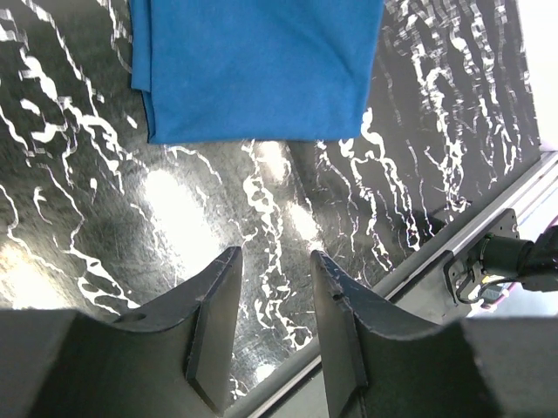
The surface at (173, 53) has a depth from the camera of two hundred eighty-two millimetres.
The surface at (230, 145) sits three hundred twenty-seven millimetres from the camera.
The distance between the lens and the surface at (151, 215) is two hundred ninety-six millimetres.
The distance between the lens and the surface at (369, 66) is three hundred sixty-four millimetres.
From the viewpoint of this photo, the surface at (350, 336) is seventy-one millimetres away.
distance from the surface at (227, 337) to the surface at (173, 53) is roughly two hundred fifty-five millimetres
The range from the camera to the surface at (337, 43) is three hundred forty-five millimetres.
